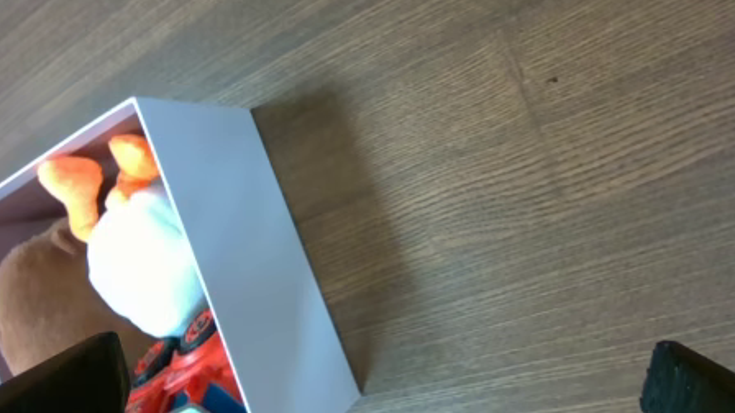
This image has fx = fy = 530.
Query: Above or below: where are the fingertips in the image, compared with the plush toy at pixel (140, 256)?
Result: below
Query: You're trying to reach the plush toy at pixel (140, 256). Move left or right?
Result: left
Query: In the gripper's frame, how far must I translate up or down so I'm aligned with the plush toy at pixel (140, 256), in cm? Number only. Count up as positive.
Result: -9.1
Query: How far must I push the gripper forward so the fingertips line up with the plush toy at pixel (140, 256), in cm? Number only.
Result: 16.4
